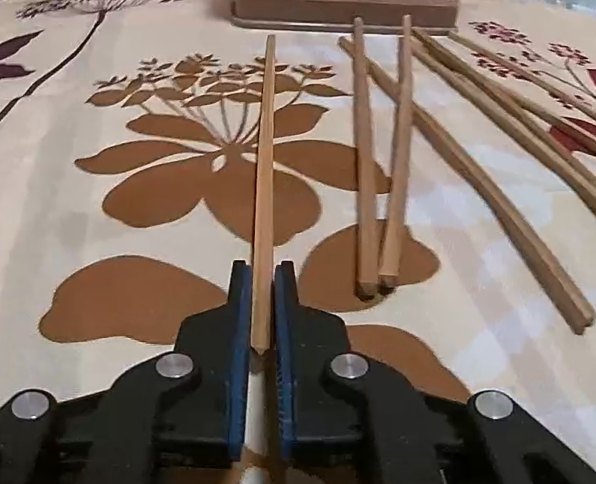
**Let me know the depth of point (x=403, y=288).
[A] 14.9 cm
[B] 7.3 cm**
[A] 14.9 cm

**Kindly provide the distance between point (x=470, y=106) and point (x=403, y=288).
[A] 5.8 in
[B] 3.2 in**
[A] 5.8 in

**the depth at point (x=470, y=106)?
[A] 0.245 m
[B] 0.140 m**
[A] 0.245 m

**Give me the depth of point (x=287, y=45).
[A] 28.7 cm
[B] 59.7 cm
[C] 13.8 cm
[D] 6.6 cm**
[A] 28.7 cm

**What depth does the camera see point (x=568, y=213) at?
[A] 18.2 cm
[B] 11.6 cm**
[A] 18.2 cm

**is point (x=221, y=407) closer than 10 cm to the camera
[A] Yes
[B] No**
[A] Yes

